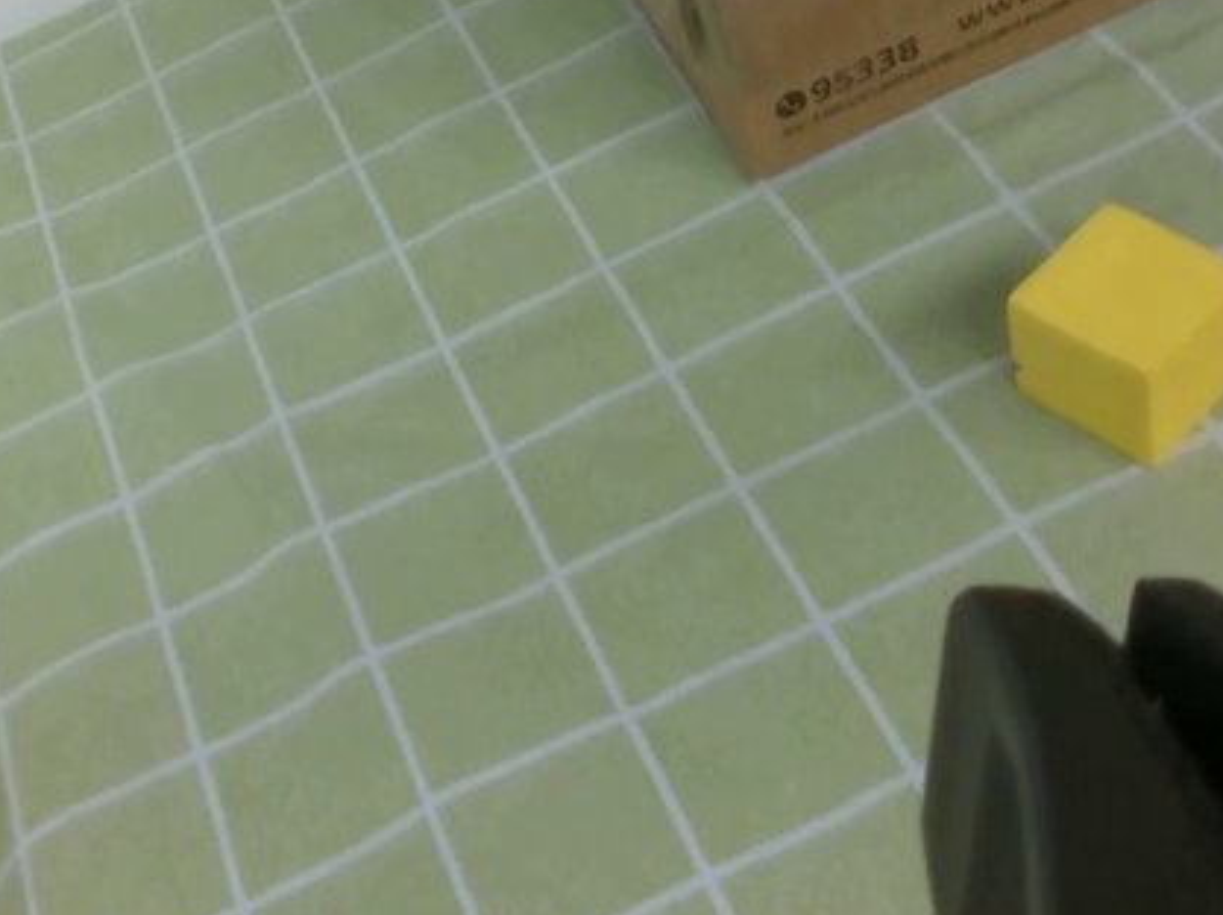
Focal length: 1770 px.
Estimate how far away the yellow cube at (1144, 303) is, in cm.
39.7
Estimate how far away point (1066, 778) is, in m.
0.086
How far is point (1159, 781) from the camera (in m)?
0.086
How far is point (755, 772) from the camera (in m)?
0.385
